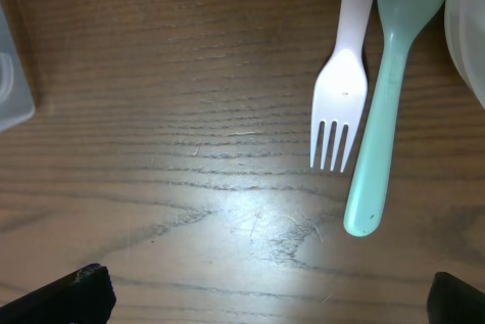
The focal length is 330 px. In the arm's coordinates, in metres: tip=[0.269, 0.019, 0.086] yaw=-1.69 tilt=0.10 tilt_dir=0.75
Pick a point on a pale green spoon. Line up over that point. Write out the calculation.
Pale green spoon: pixel (407, 8)
Spot straight below the gripper: (279, 173)
Offset right in the image: about 0.056 m
Offset up in the image: about 0.083 m
Image right, in the arm's axes = (cos(yaw), sin(yaw)) = (cos(-1.69), sin(-1.69)) = (-0.119, -0.993)
Image up, in the arm's axes = (-sin(yaw), cos(yaw)) = (0.993, -0.119)
Move = offset right * image right + offset up * image up = 0.056 * (-0.119, -0.993) + 0.083 * (0.993, -0.119) = (0.076, -0.065) m
Target = tip + move = (0.269, 0.019) + (0.076, -0.065) = (0.345, -0.046) m
Length of the move = sqrt(0.076^2 + (-0.065)^2) = 0.100 m
Already lined up (within 0.02 m)? 0.100 >= 0.02, so no
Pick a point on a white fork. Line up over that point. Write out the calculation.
White fork: pixel (342, 83)
Spot straight below the gripper: (279, 173)
Offset right in the image: about 0.029 m
Offset up in the image: about 0.051 m
Image right, in the arm's axes = (cos(yaw), sin(yaw)) = (cos(-1.69), sin(-1.69)) = (-0.119, -0.993)
Image up, in the arm's axes = (-sin(yaw), cos(yaw)) = (0.993, -0.119)
Move = offset right * image right + offset up * image up = 0.029 * (-0.119, -0.993) + 0.051 * (0.993, -0.119) = (0.047, -0.035) m
Target = tip + move = (0.269, 0.019) + (0.047, -0.035) = (0.316, -0.016) m
Length of the move = sqrt(0.047^2 + (-0.035)^2) = 0.059 m
Already lined up (within 0.02 m)? 0.059 >= 0.02, so no
